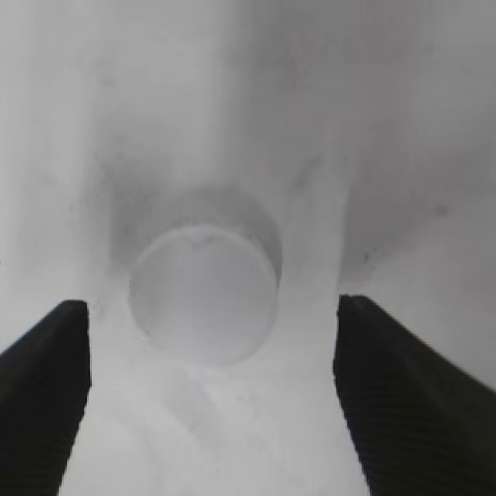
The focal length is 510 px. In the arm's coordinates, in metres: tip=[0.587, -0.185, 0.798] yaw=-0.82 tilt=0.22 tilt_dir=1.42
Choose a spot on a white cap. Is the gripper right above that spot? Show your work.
White cap: pixel (204, 292)
Where the gripper would land: (222, 302)
Offset right in the picture ≈ -0.005 m
Offset up in the picture ≈ 0.003 m
Picture right, in the arm's axes = (cos(yaw), sin(yaw)) = (cos(-0.82), sin(-0.82)) = (0.682, -0.731)
Picture up, in the arm's axes = (-sin(yaw), cos(yaw)) = (0.731, 0.682)
Move = offset right × picture right + offset up × picture up = -0.005 × (0.682, -0.731) + 0.003 × (0.731, 0.682) = (-0.001, 0.006) m
New position = tip + move = (0.587, -0.185) + (-0.001, 0.006) = (0.586, -0.179) m
Distance to move = √((-0.001)² + 0.006²) = 0.006 m
Lined up (within 0.02 m)? 0.006 < 0.02, so yes
